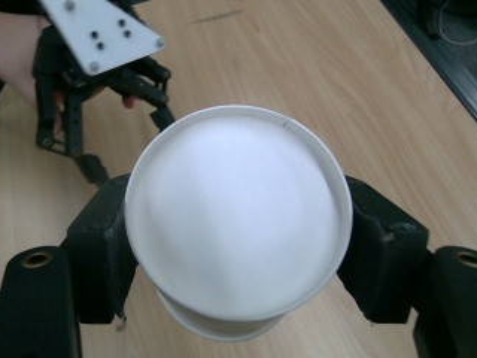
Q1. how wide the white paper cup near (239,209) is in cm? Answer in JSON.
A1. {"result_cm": 5.4}

